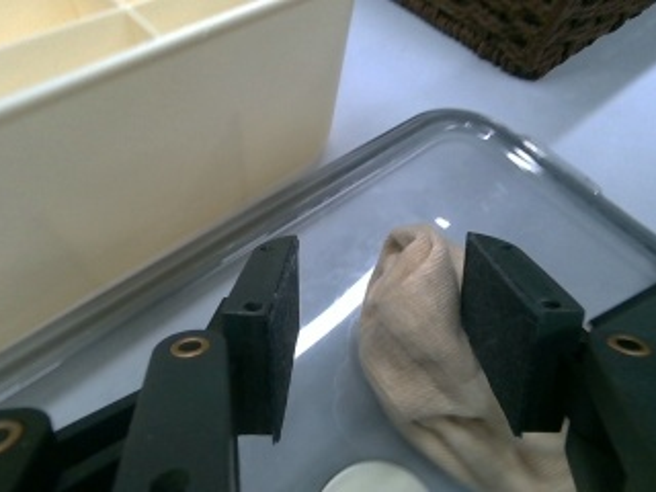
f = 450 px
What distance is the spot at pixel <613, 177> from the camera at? about 192 millimetres
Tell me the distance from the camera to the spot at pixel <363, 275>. about 157 millimetres
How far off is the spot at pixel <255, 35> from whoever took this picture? about 112 millimetres
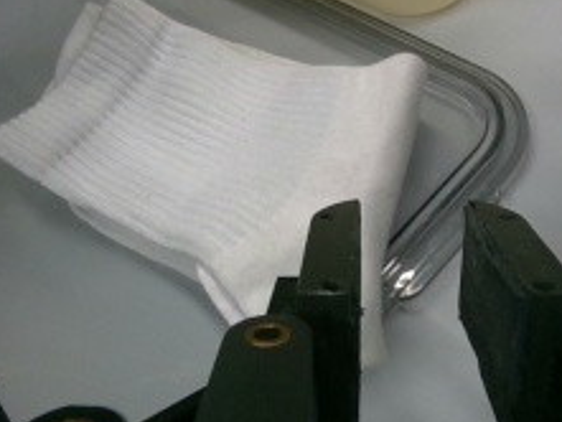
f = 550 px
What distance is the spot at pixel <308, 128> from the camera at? about 167 millimetres
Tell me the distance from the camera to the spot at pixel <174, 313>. about 168 millimetres
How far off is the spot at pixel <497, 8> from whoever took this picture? about 191 millimetres
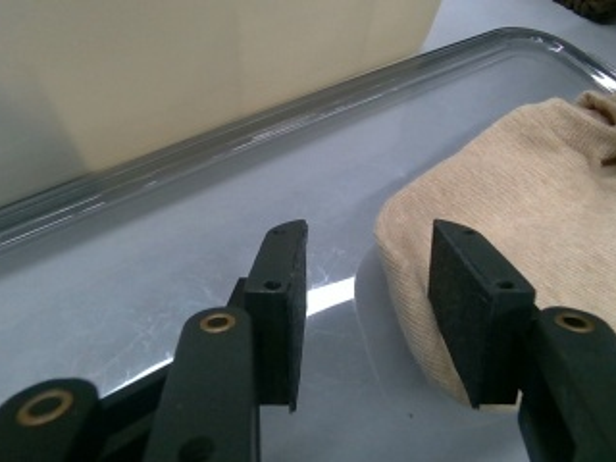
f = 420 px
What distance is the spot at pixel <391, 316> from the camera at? about 127 millimetres
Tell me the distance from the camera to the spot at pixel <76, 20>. about 104 millimetres
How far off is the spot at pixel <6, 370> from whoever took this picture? about 114 millimetres
